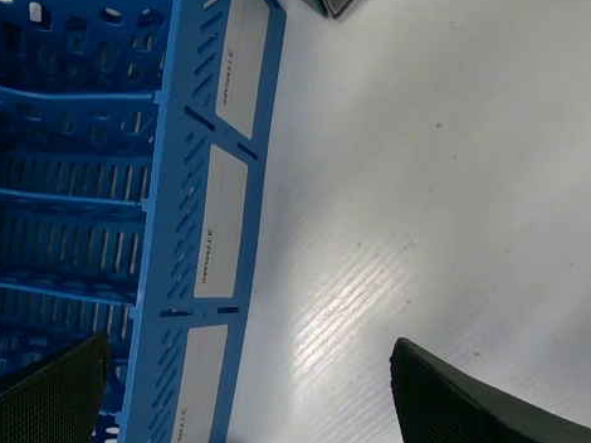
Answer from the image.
what's the forward distance to the blue rack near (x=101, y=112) from the fingertips along the gripper's axis
Give it in centimeters. Round it.

17 cm

In which direction and by how much should the end effector translate sideways to align with the blue rack (centimeters)? Round it.

Left: 9 cm

